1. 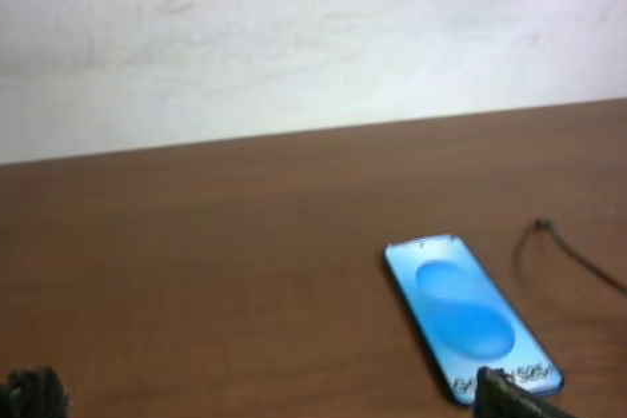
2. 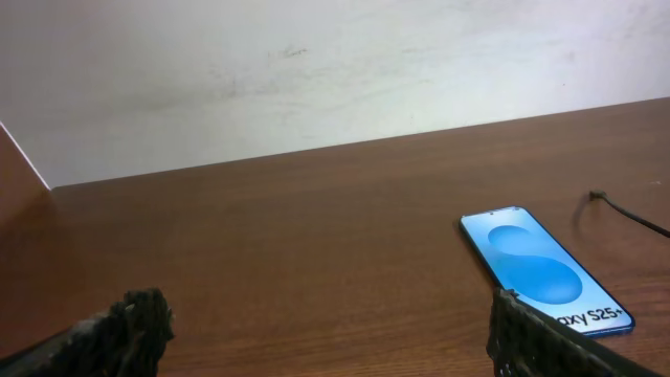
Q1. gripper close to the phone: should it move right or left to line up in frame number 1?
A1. right

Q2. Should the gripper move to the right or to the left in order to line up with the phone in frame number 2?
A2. right

